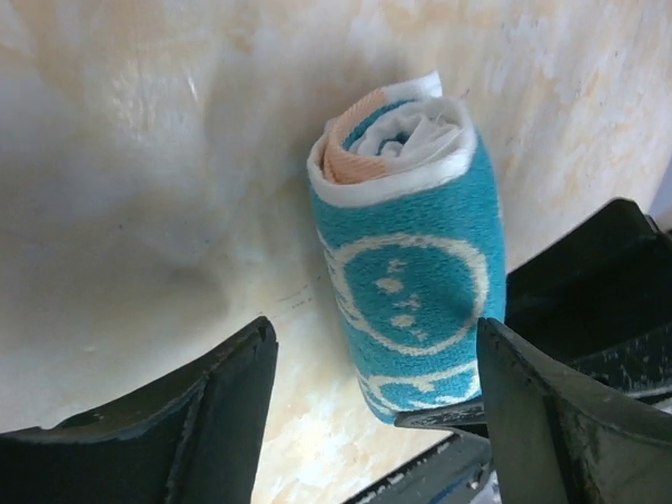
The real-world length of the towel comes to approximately 11.1 centimetres.
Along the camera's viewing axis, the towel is 12.4 centimetres out.
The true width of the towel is 5.3 centimetres.
